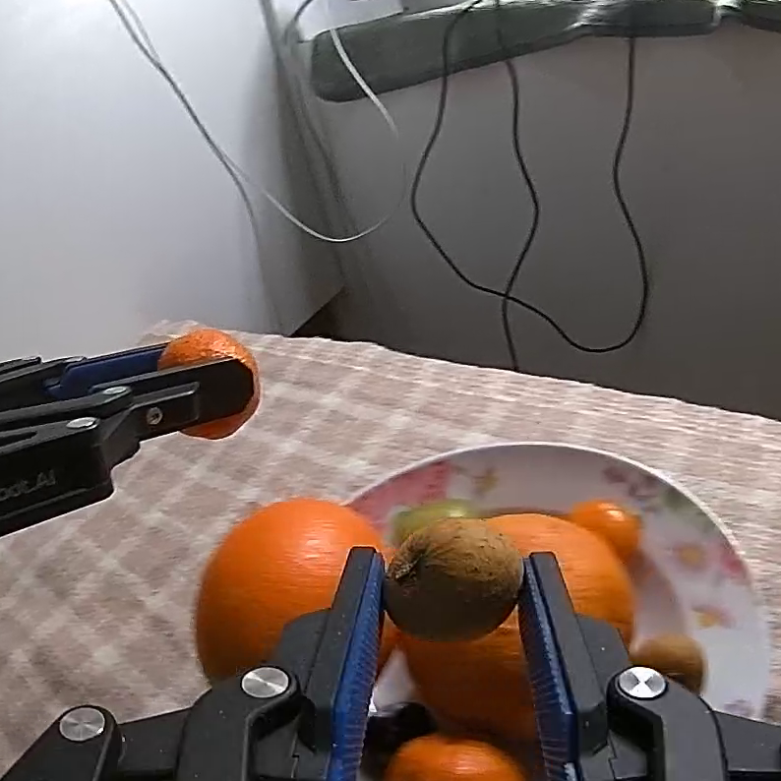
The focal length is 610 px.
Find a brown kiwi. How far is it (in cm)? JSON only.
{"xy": [453, 591], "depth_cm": 10.8}
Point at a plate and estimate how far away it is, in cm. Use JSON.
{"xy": [720, 570], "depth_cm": 18.8}
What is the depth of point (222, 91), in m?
0.54
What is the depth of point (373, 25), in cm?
51.6
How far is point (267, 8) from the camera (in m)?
0.54
